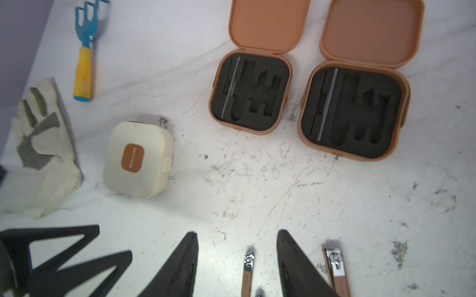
fingertip-to-smooth rounded-square cream case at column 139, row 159 distance (cm): 22.2
